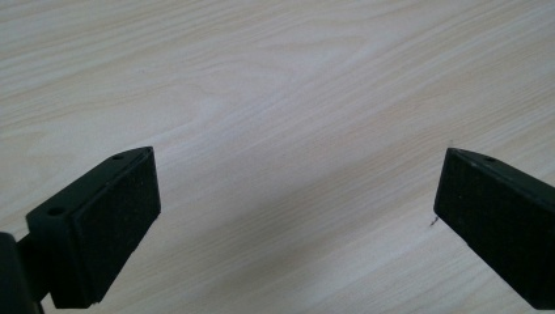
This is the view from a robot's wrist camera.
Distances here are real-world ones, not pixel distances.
how far apart point column 219, row 105 and point column 541, row 175 ~20.8 centimetres
how far apart point column 228, row 292 and point column 356, row 123 ~12.4 centimetres
how far apart point column 200, row 301 and point column 304, row 122 ~11.7 centimetres
Tell which is farther away: point column 356, row 123 or point column 228, row 292. point column 356, row 123
If I'm looking through this camera, how far away is point column 200, row 301? ~14.8 centimetres
